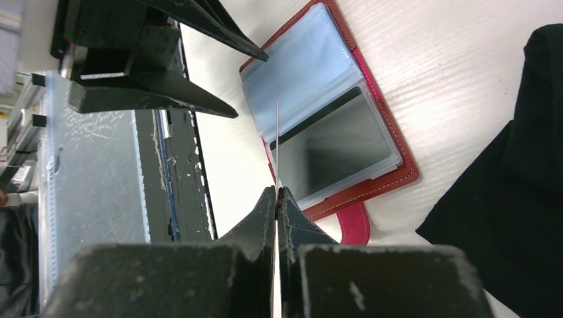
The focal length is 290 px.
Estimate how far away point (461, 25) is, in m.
0.166
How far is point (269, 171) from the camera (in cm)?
24.6
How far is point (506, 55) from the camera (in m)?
0.152
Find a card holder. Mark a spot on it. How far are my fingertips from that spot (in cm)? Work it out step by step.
Where the fingertips would meet: pixel (276, 192), depth ≈ 15.0 cm
Card holder: pixel (344, 154), depth ≈ 19.5 cm
Forward = object depth − fingertip depth = 19.5 − 15.0 = 4.5 cm
Right of the fingertips ≈ 4.6 cm
Down from the fingertips ≈ -2.1 cm
Total distance = √(forward² + right² + down²) = √(4.5² + 4.6² + (-2.1)²) = 6.8 cm
